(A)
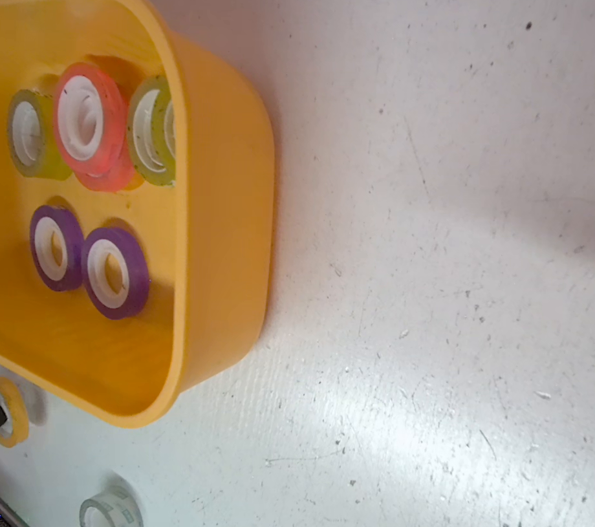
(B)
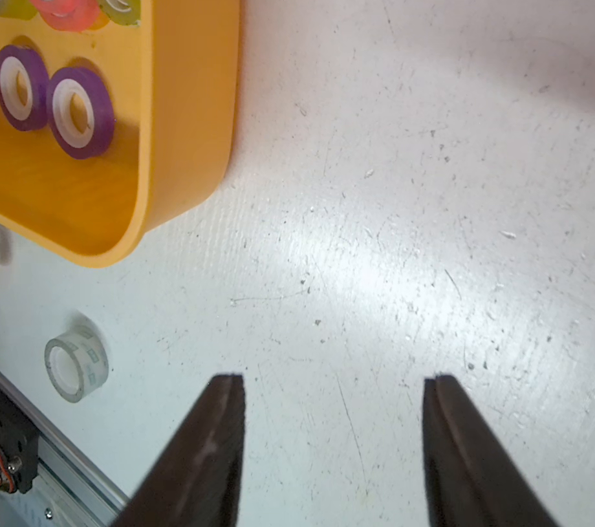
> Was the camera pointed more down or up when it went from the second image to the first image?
Up
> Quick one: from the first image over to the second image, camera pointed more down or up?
Down
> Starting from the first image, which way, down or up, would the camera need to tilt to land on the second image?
Down
